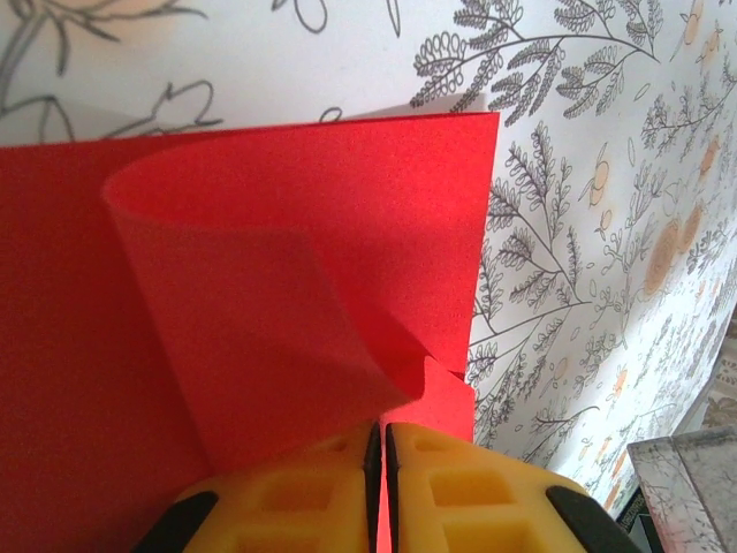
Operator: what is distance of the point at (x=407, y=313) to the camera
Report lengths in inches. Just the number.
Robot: 3.4
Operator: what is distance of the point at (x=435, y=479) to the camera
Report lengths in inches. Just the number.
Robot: 2.7
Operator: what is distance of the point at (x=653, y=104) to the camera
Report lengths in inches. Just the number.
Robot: 5.8
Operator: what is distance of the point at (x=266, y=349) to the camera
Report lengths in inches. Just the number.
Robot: 2.6
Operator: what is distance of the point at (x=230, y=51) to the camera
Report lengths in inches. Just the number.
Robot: 2.0
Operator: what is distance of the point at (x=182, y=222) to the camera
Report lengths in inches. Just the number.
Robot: 2.1
